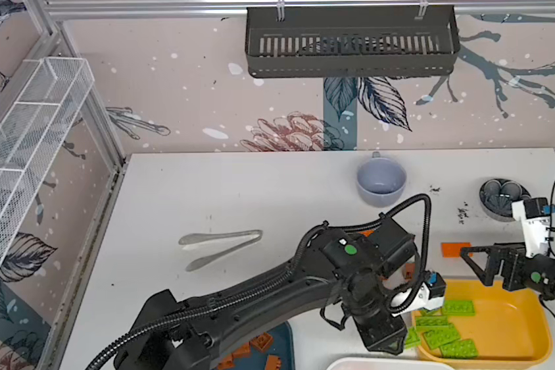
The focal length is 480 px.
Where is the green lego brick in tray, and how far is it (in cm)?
(436, 340), 90.4 cm
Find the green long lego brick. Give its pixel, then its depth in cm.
(466, 347), 89.8 cm
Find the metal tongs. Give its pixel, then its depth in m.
(257, 234), 1.086 m
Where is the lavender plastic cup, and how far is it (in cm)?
(381, 180), 115.3 cm
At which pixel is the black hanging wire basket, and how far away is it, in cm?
(296, 43), 110.4 cm
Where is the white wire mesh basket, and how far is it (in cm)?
(6, 181), 77.6 cm
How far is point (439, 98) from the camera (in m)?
1.185
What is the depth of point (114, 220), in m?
1.133
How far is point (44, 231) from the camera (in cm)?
98.8
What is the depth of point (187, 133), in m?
1.245
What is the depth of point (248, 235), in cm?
108.4
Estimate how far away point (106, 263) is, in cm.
104.8
